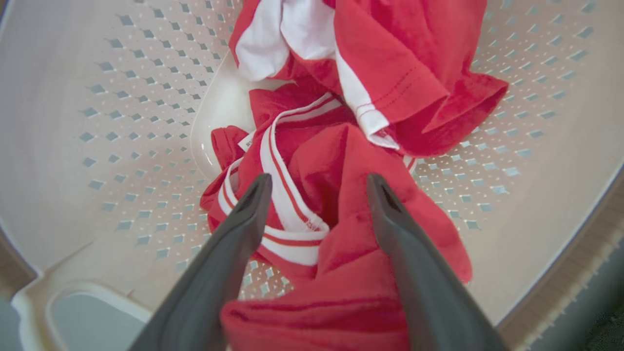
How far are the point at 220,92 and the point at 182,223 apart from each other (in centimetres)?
9.7

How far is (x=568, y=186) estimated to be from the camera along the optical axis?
9.3 cm

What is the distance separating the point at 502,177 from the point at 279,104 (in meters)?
0.139

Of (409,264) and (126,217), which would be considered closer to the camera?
(409,264)

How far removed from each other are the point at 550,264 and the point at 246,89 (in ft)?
0.647

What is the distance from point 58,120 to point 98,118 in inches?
0.68

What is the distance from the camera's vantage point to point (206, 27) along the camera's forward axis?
0.473 ft

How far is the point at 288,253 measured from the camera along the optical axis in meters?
0.121

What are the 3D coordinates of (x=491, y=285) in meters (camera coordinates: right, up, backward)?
(0.077, -0.050, -0.098)

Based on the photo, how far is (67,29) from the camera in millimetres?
80

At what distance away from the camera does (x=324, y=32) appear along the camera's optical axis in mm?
121

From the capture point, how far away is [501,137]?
0.132 m

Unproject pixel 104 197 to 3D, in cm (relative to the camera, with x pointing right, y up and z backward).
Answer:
(-10.1, -1.4, -11.4)

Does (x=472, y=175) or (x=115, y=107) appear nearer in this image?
(x=115, y=107)

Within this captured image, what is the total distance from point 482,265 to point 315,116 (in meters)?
0.122

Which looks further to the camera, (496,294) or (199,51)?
(199,51)

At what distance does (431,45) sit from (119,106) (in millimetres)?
156

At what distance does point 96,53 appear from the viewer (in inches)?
3.69

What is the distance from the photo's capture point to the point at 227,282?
0.068 m

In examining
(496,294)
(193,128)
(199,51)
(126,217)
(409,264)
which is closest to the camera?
(409,264)

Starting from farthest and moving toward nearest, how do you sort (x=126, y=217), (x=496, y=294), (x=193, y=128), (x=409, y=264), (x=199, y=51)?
(x=193, y=128) > (x=199, y=51) > (x=126, y=217) > (x=496, y=294) > (x=409, y=264)

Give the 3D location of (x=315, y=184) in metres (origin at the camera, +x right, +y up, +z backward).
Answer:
(0.003, -0.008, -0.124)

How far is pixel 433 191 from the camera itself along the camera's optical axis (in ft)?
0.518
